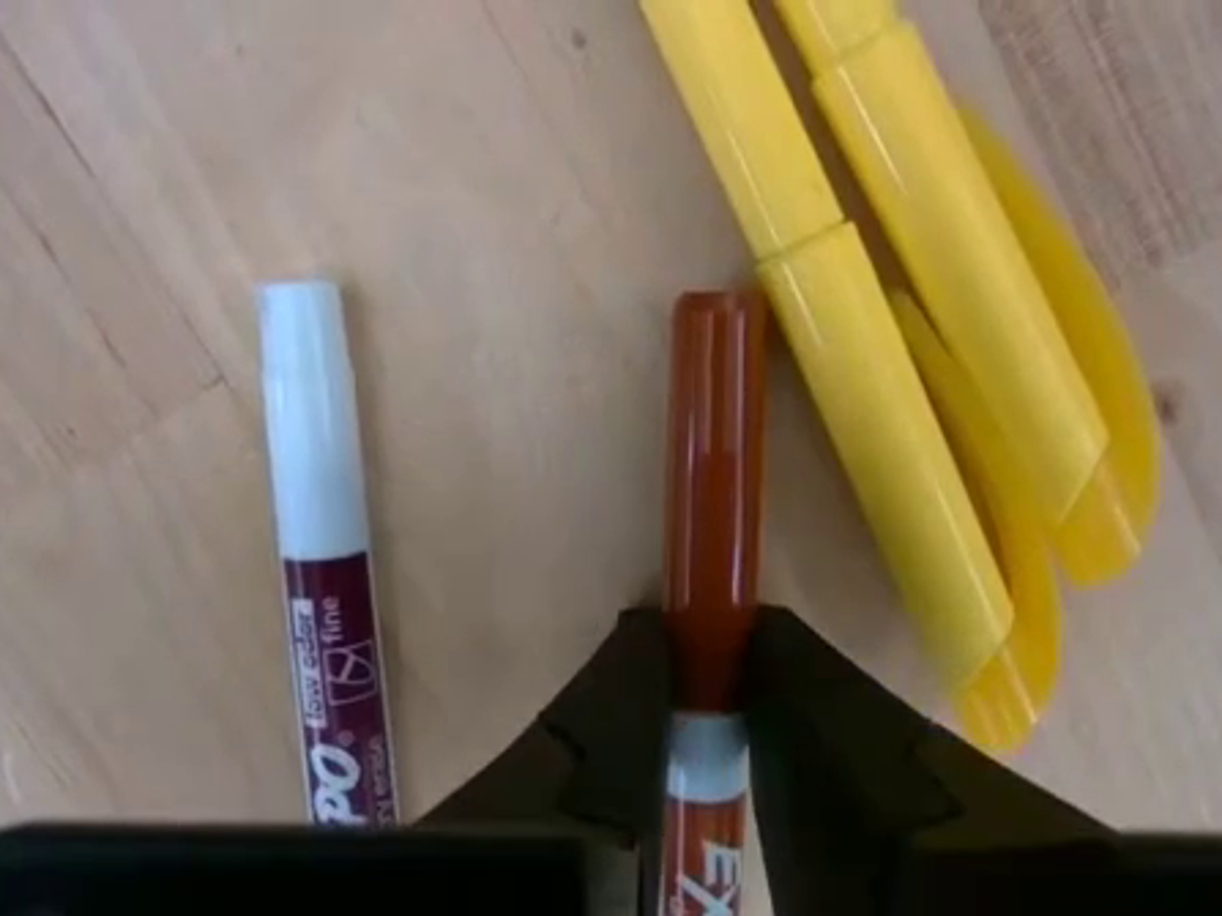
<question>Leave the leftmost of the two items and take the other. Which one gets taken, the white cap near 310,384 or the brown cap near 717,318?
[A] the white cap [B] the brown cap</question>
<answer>B</answer>
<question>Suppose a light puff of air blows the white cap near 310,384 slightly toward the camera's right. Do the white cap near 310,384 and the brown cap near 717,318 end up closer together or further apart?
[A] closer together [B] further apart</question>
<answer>A</answer>
